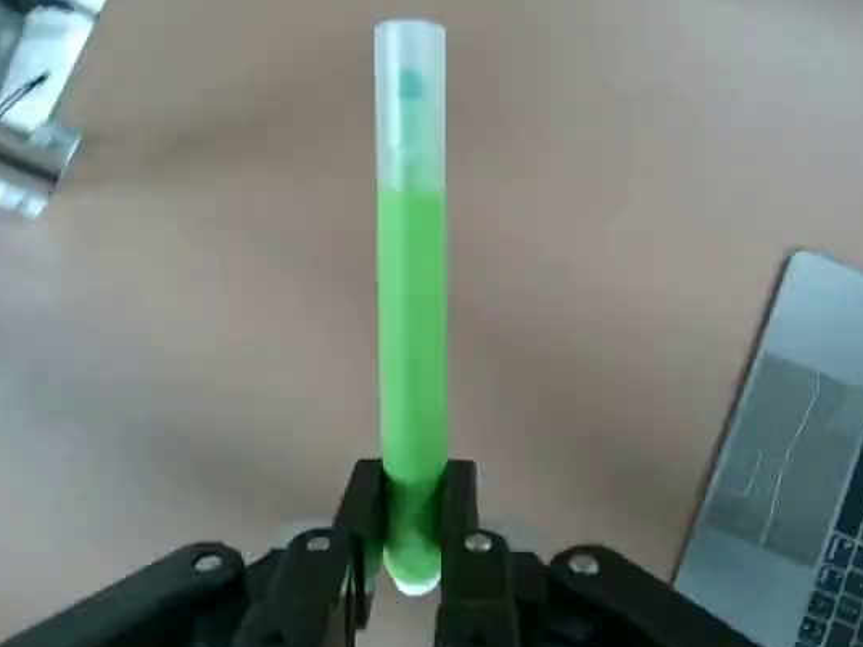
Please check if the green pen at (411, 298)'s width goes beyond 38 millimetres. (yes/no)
no
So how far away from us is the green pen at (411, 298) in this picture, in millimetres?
134 millimetres
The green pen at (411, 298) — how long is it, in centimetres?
12.9 centimetres
